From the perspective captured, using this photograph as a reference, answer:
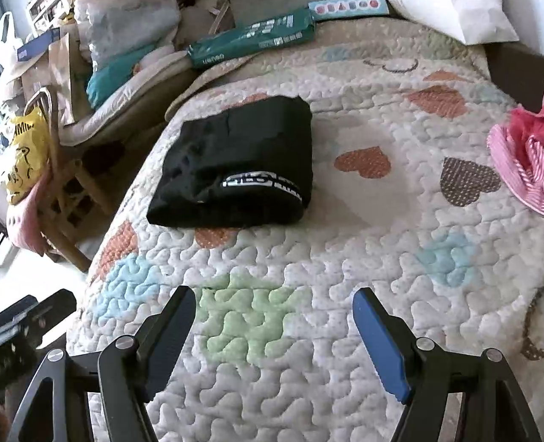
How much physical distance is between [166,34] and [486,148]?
0.946 m

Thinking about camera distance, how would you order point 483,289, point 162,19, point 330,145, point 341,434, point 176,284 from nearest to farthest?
point 341,434 < point 483,289 < point 176,284 < point 330,145 < point 162,19

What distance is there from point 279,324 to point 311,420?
76 millimetres

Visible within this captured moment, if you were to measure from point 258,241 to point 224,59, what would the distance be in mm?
532

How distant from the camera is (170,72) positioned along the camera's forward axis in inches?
21.91

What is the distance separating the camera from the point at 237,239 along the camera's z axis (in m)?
0.252

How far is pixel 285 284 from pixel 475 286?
157 millimetres

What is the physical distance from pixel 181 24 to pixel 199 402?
1.037 m

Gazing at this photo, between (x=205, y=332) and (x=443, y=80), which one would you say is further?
(x=443, y=80)

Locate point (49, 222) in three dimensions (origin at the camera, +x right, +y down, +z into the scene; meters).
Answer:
(-0.752, 0.008, 0.645)

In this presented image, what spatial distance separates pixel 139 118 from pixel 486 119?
77.2 cm

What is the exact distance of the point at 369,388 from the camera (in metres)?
0.136

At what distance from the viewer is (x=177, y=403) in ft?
0.501

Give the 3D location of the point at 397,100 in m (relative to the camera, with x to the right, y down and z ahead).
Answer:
(0.184, -0.176, 0.323)

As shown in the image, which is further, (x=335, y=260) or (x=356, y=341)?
(x=335, y=260)

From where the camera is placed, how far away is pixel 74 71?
1.996 ft

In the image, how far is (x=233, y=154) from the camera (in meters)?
0.229

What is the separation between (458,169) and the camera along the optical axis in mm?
227

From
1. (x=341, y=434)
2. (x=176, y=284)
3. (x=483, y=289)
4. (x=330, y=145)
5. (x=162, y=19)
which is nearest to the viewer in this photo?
(x=341, y=434)

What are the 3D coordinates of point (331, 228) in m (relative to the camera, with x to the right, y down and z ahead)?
(0.053, 0.007, 0.232)

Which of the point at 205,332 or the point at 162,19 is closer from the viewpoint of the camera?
the point at 205,332

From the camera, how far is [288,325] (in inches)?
7.12

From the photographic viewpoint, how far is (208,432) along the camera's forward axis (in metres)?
0.135
